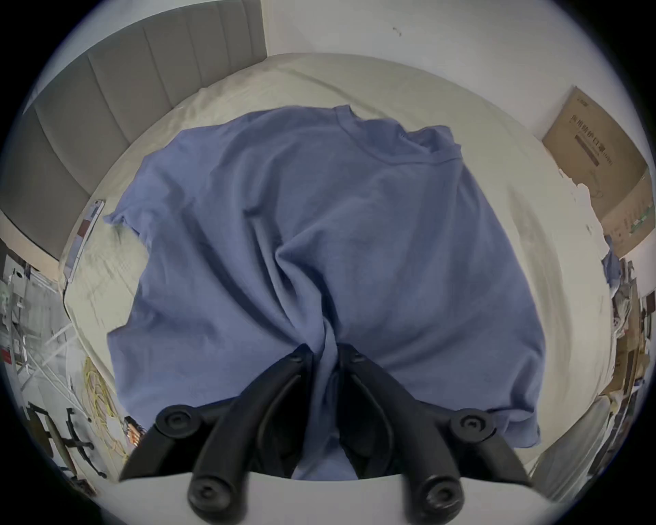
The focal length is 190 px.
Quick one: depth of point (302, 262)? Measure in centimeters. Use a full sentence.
Along the camera's viewing axis, point (302, 262) is 13.8 cm out.
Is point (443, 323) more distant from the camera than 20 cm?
nope
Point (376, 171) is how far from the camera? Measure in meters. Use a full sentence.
The distance between the lens and point (376, 171) is 0.169 m.
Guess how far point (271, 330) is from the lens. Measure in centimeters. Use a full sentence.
Seen from the camera, point (271, 330) lies at a depth of 12.7 cm.
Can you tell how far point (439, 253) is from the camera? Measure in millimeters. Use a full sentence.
From the viewpoint of this photo, point (439, 253) is 145 mm away.
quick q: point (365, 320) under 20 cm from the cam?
yep
